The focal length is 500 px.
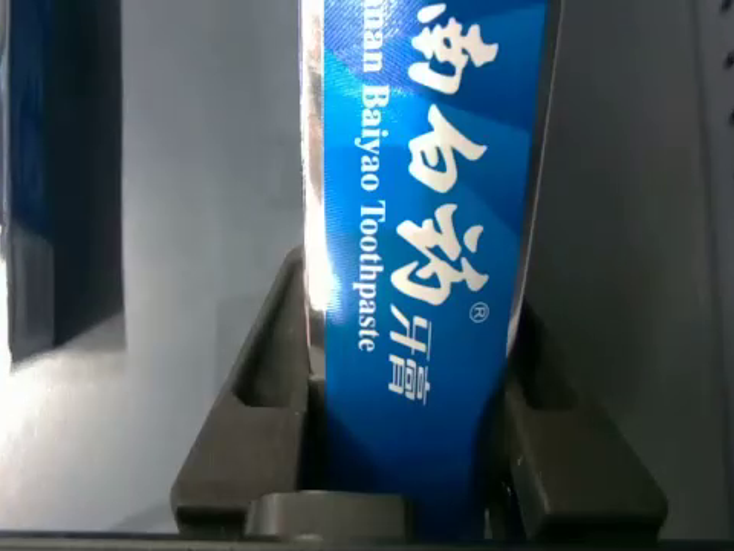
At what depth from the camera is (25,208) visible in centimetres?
12.2

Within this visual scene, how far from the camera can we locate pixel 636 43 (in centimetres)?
22.4

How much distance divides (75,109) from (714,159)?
0.812ft

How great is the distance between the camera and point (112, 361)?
14.2 cm

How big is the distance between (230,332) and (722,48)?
8.92 inches

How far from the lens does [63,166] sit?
0.144 metres

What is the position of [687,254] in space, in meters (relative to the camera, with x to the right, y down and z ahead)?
(0.135, -0.009, 0.219)

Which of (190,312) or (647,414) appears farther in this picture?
(647,414)

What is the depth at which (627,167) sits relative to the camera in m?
0.217

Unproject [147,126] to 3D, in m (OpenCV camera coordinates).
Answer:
(-0.068, -0.046, 0.153)

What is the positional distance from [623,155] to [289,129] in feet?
0.469

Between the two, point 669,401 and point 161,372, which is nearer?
point 161,372

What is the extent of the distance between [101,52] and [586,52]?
0.189 metres

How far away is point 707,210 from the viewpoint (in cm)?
22.2

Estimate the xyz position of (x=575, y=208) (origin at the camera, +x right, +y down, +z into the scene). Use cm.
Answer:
(8.5, -2.7, 21.0)

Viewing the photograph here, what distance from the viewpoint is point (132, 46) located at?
0.507 ft

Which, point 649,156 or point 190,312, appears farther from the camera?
point 649,156

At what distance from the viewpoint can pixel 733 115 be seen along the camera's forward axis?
0.218 meters

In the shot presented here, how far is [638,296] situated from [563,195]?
0.053m

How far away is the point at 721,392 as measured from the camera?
22.2 cm

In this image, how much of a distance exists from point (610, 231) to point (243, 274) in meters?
0.152
